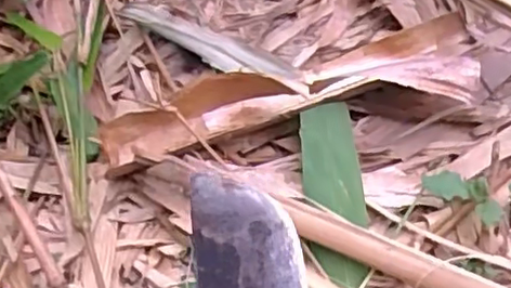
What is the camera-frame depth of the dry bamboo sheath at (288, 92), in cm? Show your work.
Edges: (104, 153), (478, 65)
Real span parallel to the image plane ≈ 38.4 cm
Span in the image = √((478 − 104)² + (153 − 65)²) = 384 px
Focal length ≈ 690 px
Depth = focal length × real span / span in the image = 690 × 38.4 / 384 = 69.0 cm
